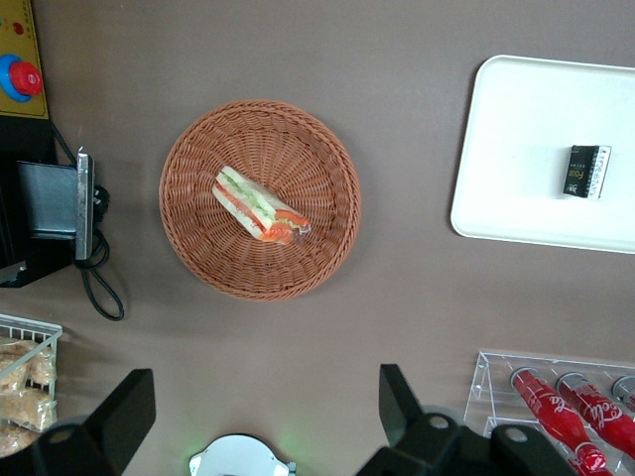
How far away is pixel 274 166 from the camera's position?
58.6cm

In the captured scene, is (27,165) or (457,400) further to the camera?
(457,400)

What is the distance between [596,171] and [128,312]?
76.5 cm

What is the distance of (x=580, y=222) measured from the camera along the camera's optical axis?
601mm

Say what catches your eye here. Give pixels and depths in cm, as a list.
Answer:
- red button (20, 74): 50.4 cm
- cream tray (525, 149): 57.5 cm
- round reddish-brown wicker basket (319, 243): 60.8 cm
- sandwich (257, 204): 51.0 cm
- small black packet (585, 171): 53.9 cm

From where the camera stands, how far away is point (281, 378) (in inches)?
27.23

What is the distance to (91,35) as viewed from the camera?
0.556 metres

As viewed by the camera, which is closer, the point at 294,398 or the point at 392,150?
the point at 392,150

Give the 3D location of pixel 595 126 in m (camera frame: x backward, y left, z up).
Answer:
(-0.564, -0.406, 0.172)

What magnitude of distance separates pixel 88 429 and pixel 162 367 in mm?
652

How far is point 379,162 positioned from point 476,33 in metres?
0.222

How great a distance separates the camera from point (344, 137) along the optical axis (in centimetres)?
58.2

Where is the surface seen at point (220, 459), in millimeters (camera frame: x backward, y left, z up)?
(-696, 181, -395)

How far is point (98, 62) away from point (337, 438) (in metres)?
0.747

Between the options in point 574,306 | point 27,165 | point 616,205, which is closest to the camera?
point 27,165

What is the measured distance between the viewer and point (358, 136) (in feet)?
1.906

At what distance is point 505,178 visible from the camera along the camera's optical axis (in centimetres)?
58.7

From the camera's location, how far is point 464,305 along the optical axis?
645 millimetres
